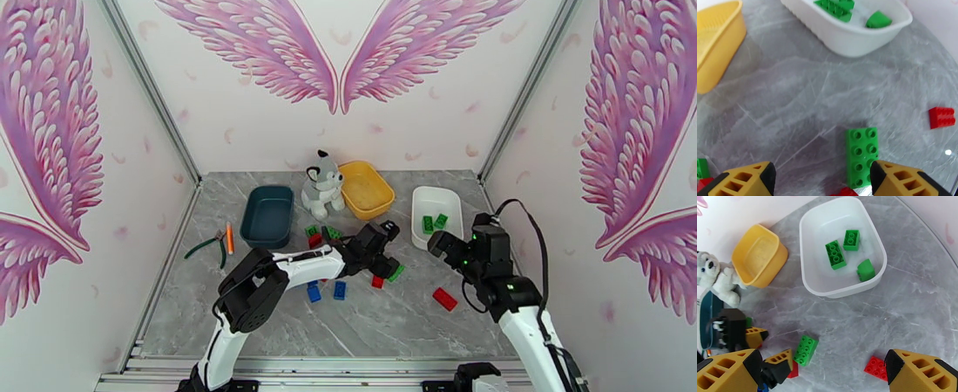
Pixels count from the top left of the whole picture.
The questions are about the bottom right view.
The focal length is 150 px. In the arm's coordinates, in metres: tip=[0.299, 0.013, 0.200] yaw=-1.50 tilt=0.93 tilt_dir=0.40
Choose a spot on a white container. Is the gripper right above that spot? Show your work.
White container: at (840, 292)
Going straight down, the gripper lands at: (864, 347)
Gap right in the image ~ -0.025 m
Gap up in the image ~ 0.095 m
Image right, in the arm's axes = (cos(yaw), sin(yaw)) = (cos(-1.50), sin(-1.50)) = (0.071, -0.997)
Image up, in the arm's axes = (-sin(yaw), cos(yaw)) = (0.997, 0.071)
Move = gap right * image right + gap up * image up = -0.025 * (0.071, -0.997) + 0.095 * (0.997, 0.071) = (0.093, 0.032) m
Target = tip + move = (0.299, 0.013) + (0.093, 0.032) = (0.392, 0.045) m
Length of the move = sqrt(0.093**2 + 0.032**2) = 0.098 m
Lined up (within 0.02 m)? 0.098 >= 0.02, so no
